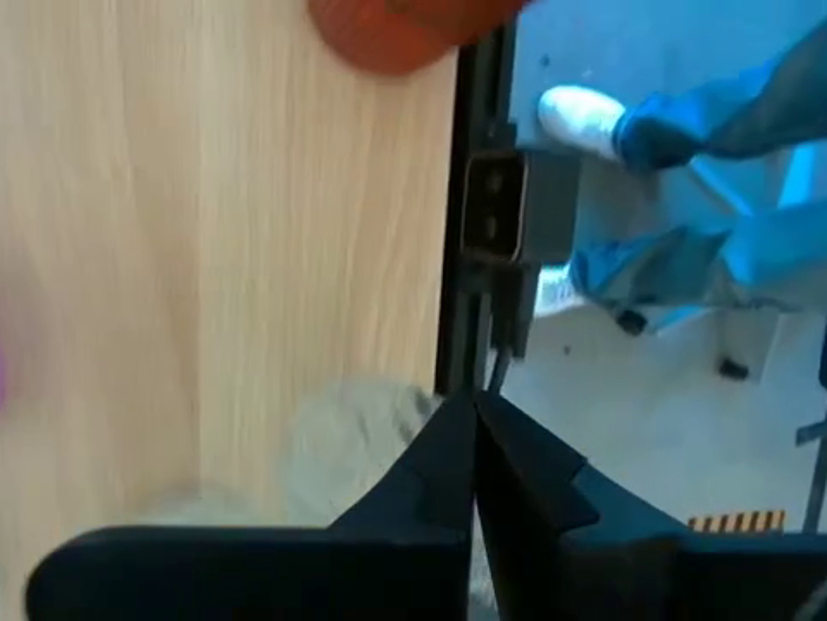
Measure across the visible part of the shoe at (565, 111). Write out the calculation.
True size ≈ 15.5 cm
Edges: (540, 103), (613, 128)
Size in the image = √((613 - 540)² + (128 - 103)²) = 77 px
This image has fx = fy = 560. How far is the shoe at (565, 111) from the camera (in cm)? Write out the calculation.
Distance = focal length · true size / size in the image = 560 · 15.5 / 77 = 112.7 cm
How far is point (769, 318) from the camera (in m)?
1.363
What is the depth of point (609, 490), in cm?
6.7
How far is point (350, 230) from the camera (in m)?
0.195
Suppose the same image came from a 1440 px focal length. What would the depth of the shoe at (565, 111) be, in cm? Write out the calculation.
Distance = focal length · true size / size in the image = 1440 · 15.5 / 77 = 289.9 cm
